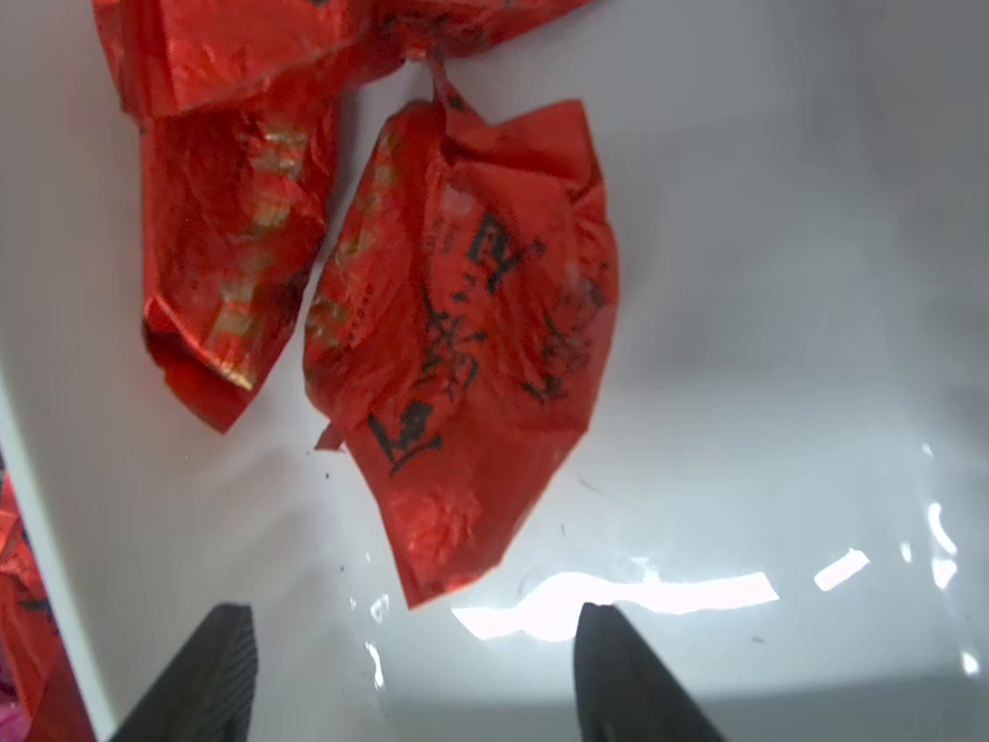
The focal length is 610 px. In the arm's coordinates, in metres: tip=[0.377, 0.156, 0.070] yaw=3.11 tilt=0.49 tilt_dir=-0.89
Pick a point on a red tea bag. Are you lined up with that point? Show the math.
Red tea bag: at (464, 307)
Going straight down, the gripper lands at: (444, 579)
Offset right in the picture ≈ 0.003 m
Offset up in the picture ≈ 0.047 m
Picture right, in the arm's axes = (cos(yaw), sin(yaw)) = (cos(3.11), sin(3.11)) = (-1.000, 0.032)
Picture up, in the arm's axes = (-sin(yaw), cos(yaw)) = (-0.032, -1.000)
Move = offset right × picture right + offset up × picture up = 0.003 × (-1.000, 0.032) + 0.047 × (-0.032, -1.000) = (-0.005, -0.047) m
New position = tip + move = (0.377, 0.156) + (-0.005, -0.047) = (0.372, 0.109) m
Length of the move = √((-0.005)² + (-0.047)²) = 0.047 m
Lined up (within 0.02 m)? 0.047 ≥ 0.02, so no
